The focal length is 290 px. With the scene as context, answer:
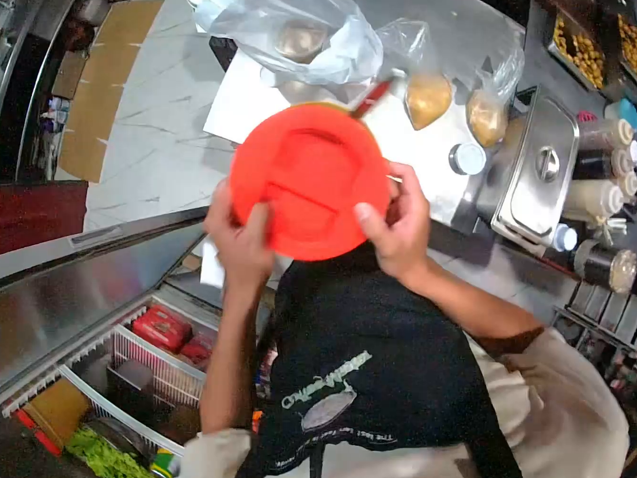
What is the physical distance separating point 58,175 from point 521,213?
234.4cm

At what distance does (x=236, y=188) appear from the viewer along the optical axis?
0.29m

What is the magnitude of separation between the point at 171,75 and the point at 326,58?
1348mm

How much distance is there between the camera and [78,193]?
1411mm

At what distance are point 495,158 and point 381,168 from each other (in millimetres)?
469

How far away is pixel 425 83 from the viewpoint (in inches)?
19.90

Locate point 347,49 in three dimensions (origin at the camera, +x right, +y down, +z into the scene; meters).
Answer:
(0.048, -0.328, 0.430)

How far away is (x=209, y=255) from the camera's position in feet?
1.27

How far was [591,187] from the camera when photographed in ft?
1.37

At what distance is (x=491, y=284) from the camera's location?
1.56m

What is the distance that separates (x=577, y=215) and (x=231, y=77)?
3.070 feet

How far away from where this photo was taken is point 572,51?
49.0 centimetres

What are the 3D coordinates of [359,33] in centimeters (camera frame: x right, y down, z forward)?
(6.8, -35.7, 41.6)

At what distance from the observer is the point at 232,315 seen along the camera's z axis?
0.33 meters

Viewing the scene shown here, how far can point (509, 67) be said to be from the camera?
44.7 cm

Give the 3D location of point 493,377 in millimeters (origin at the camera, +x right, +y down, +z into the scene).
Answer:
(134, 111, 180)

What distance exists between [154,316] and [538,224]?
1.38 meters
